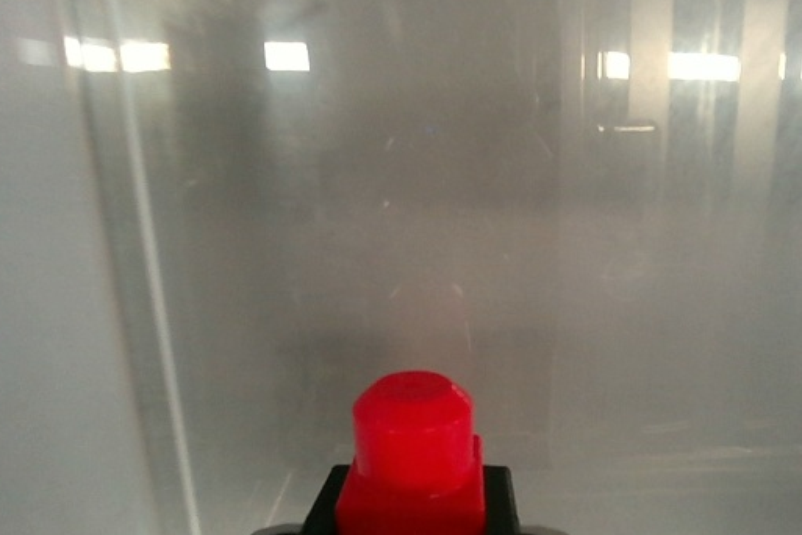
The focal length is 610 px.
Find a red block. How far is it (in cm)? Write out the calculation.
Pixel: (411, 517)
Endpoints: (336, 509), (485, 509)
Span in the image = 485 − 336 = 149 px
Physical span ≈ 3.1 cm
Distance = focal length × physical span / span in the image = 610 × 3.1 / 149 = 12.7 cm
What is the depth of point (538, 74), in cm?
15.8
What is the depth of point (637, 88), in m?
0.16
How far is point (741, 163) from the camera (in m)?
0.17
